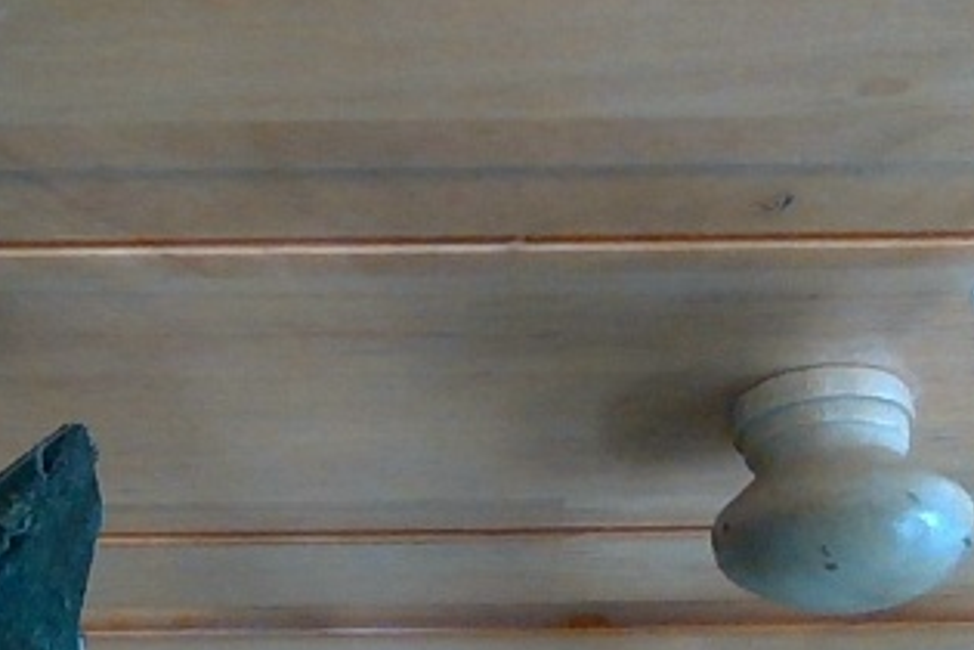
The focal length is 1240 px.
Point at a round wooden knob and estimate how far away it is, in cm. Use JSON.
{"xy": [842, 530], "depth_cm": 11.3}
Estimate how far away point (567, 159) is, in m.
0.090
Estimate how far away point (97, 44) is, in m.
0.079
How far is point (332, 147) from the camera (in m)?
0.088
